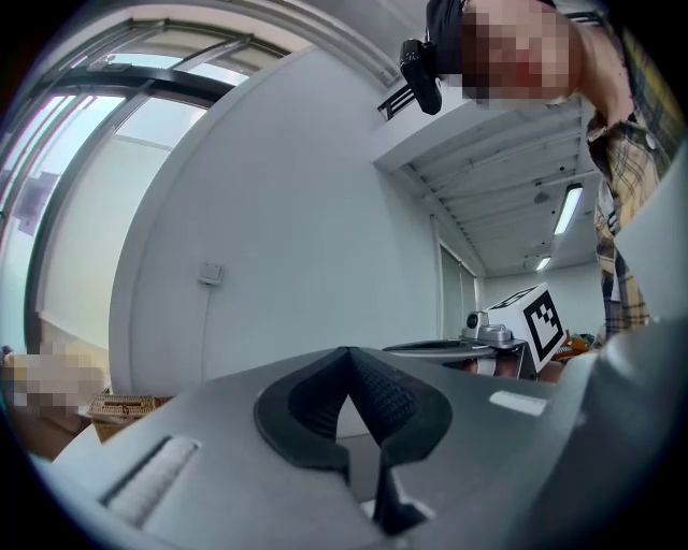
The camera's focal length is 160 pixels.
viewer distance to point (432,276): 66 inches
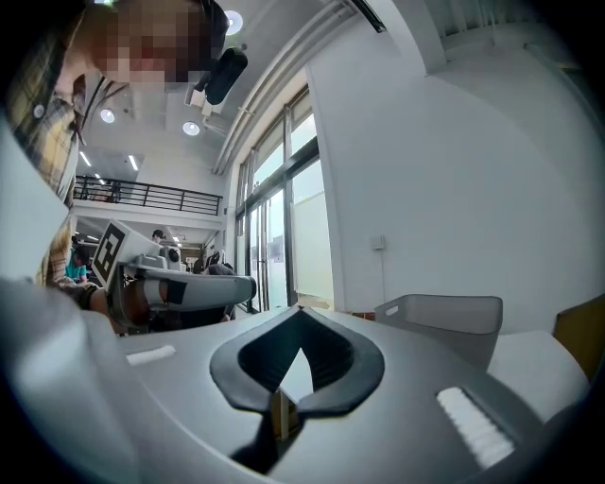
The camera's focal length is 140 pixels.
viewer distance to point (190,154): 161 inches
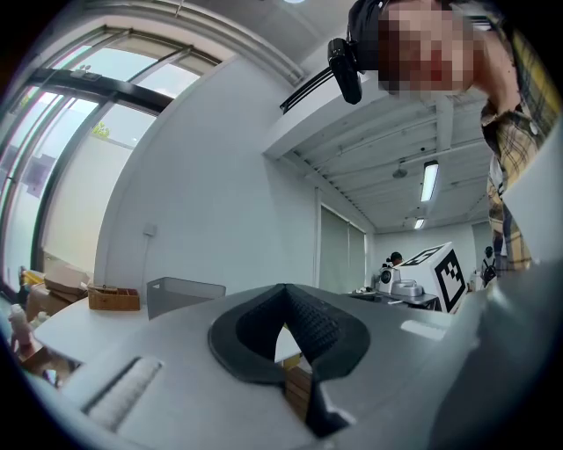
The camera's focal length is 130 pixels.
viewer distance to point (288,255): 63 inches
